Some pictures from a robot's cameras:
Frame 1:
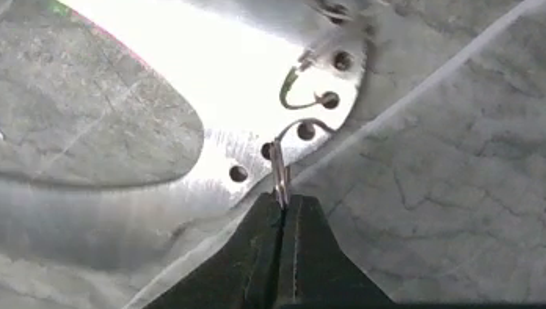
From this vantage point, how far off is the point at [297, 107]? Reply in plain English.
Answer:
From the viewpoint of this photo, the point at [297, 107] is 6 inches away.
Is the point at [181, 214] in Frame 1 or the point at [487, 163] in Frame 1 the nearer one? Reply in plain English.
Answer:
Of the point at [487, 163] in Frame 1 and the point at [181, 214] in Frame 1, the one nearer the lens is the point at [487, 163] in Frame 1.
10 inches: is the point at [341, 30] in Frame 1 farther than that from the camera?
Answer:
no
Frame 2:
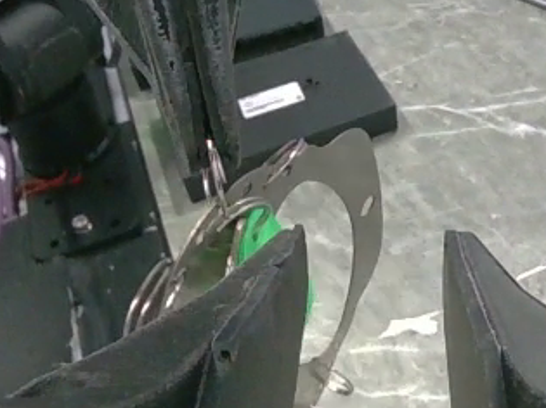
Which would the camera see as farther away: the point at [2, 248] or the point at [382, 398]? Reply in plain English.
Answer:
Between the point at [382, 398] and the point at [2, 248], the one that lies farther from the camera is the point at [2, 248].
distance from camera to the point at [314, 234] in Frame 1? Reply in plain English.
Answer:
The distance between the lens and the point at [314, 234] in Frame 1 is 5 inches.
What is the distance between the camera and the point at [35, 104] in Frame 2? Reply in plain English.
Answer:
The depth of the point at [35, 104] in Frame 2 is 20 inches.
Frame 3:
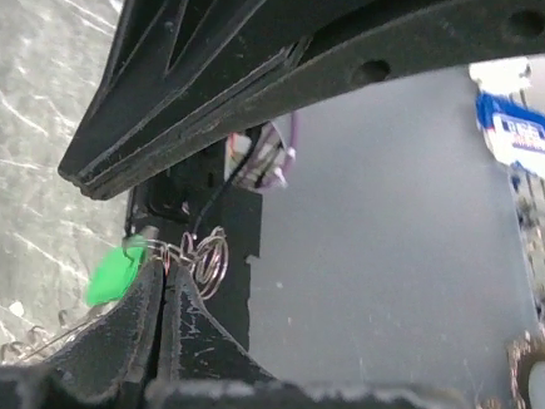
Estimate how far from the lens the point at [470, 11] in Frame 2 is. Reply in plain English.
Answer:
From where the picture was taken, the point at [470, 11] in Frame 2 is about 25 inches away.
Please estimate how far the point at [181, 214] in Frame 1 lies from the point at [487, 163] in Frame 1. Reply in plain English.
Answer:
Measured in 3D, the distance from the point at [181, 214] in Frame 1 to the point at [487, 163] in Frame 1 is 3 inches.
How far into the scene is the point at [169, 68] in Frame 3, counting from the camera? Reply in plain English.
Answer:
The estimated depth of the point at [169, 68] in Frame 3 from the camera is 5 inches.
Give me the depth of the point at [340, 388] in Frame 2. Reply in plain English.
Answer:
The point at [340, 388] in Frame 2 sits 17 inches from the camera.
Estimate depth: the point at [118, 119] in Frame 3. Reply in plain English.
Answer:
The point at [118, 119] in Frame 3 sits 5 inches from the camera.
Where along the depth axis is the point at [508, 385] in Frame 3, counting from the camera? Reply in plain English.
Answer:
From the lens, the point at [508, 385] in Frame 3 is about 24 inches away.
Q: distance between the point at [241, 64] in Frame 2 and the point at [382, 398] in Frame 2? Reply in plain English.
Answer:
Taking depth into account, the point at [241, 64] in Frame 2 and the point at [382, 398] in Frame 2 are 11 inches apart.
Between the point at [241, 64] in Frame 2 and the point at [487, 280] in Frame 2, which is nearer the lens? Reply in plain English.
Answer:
In the depth comparison of the point at [487, 280] in Frame 2 and the point at [241, 64] in Frame 2, the closer one is the point at [487, 280] in Frame 2.
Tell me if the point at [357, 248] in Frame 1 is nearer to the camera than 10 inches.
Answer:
yes
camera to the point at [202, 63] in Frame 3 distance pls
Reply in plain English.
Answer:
In camera coordinates, the point at [202, 63] in Frame 3 has a depth of 5 inches.
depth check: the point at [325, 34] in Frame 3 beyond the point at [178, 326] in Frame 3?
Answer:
yes
